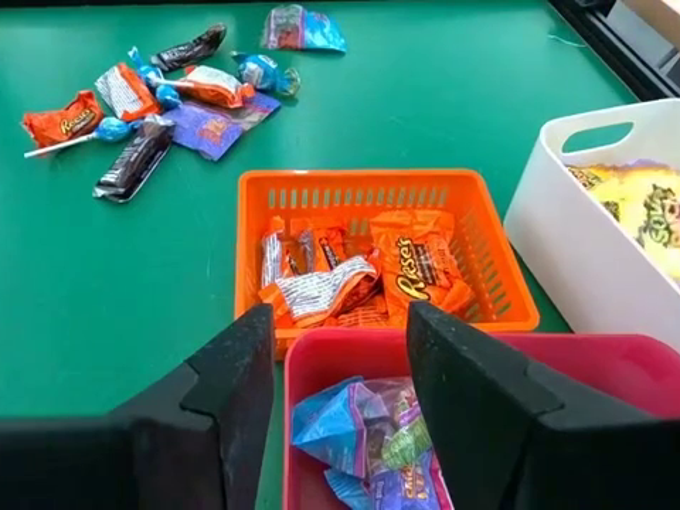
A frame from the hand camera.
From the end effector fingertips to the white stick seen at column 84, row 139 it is 33.2 centimeters.
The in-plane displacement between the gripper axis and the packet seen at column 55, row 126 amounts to 19.8 centimeters to the left and 2.3 centimeters up.
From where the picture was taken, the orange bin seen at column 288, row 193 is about 29.2 centimeters away.
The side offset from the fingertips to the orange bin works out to 1.5 centimeters to the left.
